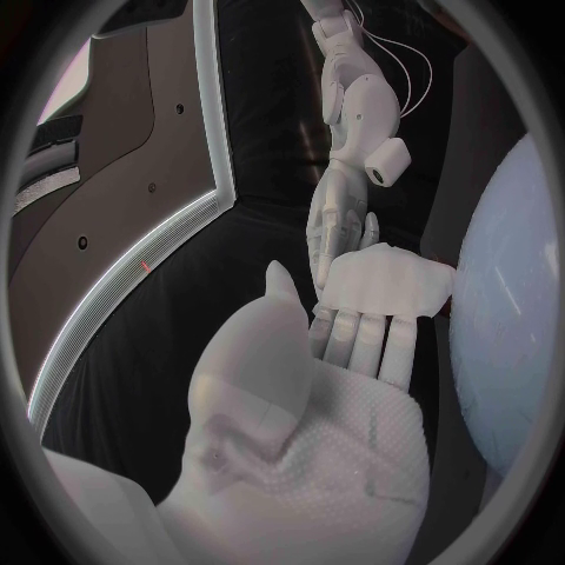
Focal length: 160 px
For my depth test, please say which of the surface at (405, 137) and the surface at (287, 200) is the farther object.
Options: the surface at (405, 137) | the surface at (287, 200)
the surface at (287, 200)
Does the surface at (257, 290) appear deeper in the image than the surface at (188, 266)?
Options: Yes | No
No
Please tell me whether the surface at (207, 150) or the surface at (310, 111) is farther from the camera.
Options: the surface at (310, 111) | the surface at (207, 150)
the surface at (207, 150)
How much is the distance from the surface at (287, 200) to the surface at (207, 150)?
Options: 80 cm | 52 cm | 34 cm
80 cm
